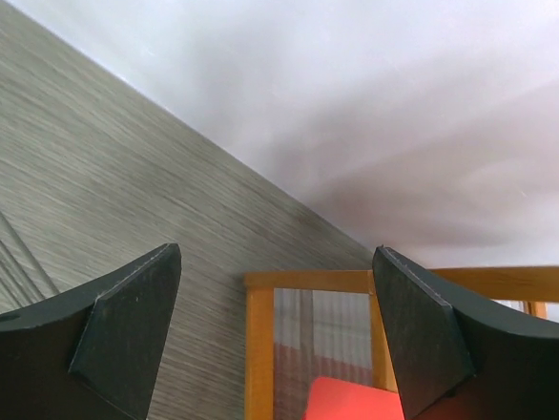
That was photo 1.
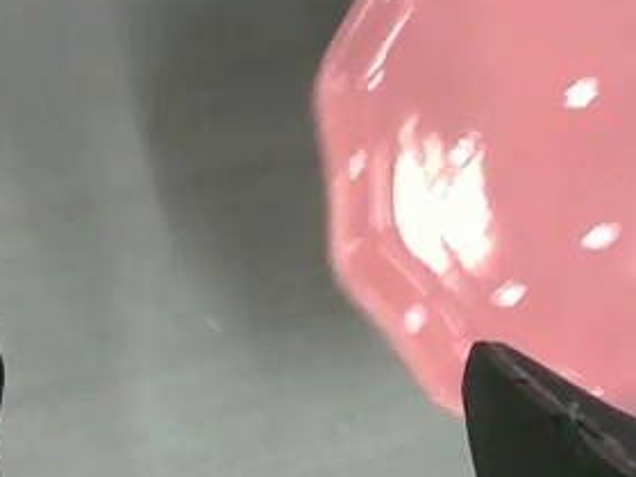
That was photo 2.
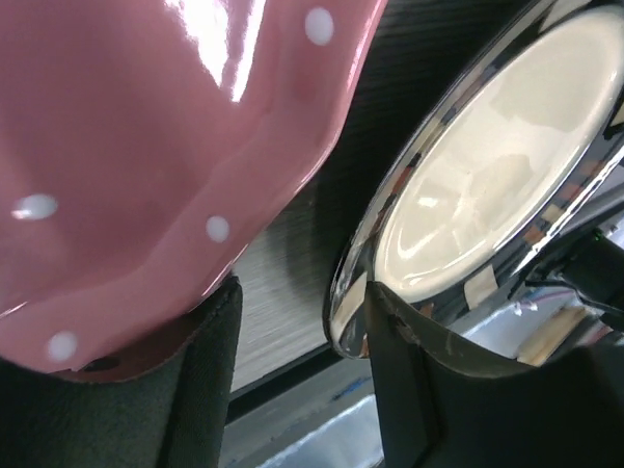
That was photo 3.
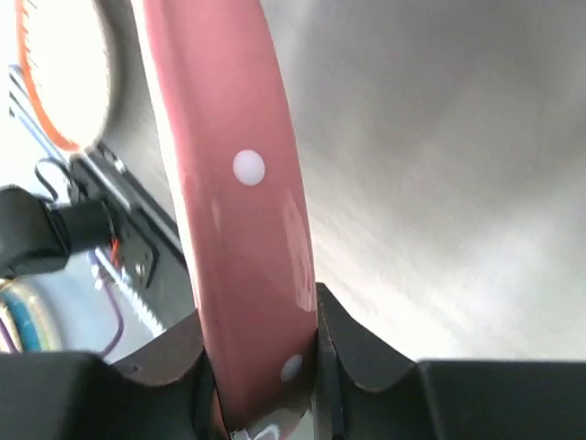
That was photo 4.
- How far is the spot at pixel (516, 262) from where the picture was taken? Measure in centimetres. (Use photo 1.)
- Depth: 29.0cm.
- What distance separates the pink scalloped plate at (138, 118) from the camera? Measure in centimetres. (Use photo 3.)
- About 8.9cm from the camera.
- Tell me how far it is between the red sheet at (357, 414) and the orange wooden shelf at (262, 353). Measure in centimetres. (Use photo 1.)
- Just about 14.0cm.
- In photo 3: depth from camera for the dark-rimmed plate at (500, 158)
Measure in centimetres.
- Around 19.5cm.
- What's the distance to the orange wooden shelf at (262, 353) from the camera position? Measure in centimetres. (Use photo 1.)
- Looks like 28.0cm.
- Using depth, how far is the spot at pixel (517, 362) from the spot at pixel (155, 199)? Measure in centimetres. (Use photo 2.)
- I'd say 23.1cm.
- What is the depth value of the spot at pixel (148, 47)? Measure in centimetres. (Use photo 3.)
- Approximately 8.2cm.
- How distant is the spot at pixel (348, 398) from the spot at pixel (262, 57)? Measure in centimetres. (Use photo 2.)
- My estimate is 14.4cm.
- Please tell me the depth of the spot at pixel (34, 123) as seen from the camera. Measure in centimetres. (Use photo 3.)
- Approximately 7.9cm.
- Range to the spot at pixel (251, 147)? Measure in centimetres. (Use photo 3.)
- It's 10.4cm away.
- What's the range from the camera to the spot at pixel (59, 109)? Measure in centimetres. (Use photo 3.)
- 8.0cm or so.
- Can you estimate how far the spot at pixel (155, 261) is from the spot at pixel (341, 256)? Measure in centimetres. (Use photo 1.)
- 25.9cm
